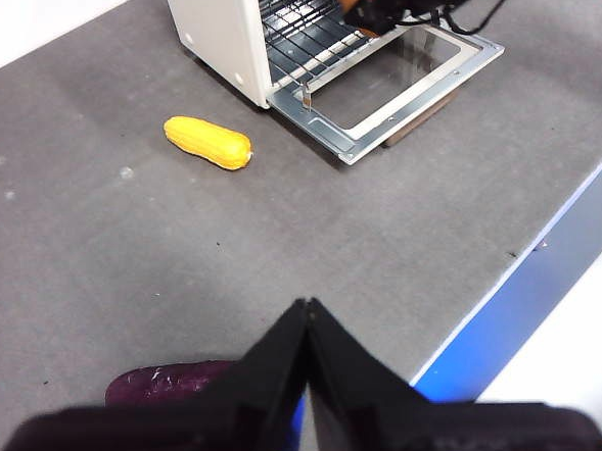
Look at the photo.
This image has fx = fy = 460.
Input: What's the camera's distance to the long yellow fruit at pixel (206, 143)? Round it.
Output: 58 cm
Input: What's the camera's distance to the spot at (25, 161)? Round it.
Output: 63 cm
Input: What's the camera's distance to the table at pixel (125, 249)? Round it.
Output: 54 cm
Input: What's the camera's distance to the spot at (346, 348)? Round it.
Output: 10 cm
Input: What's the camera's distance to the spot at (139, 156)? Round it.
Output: 62 cm
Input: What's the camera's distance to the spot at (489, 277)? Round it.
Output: 49 cm
